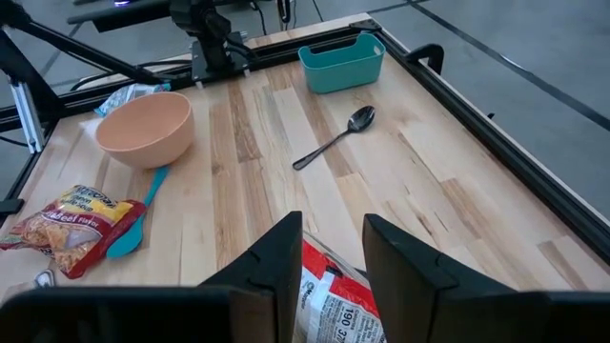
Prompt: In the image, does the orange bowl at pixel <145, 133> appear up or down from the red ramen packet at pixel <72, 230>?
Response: up

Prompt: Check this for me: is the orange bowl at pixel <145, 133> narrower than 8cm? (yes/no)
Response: no

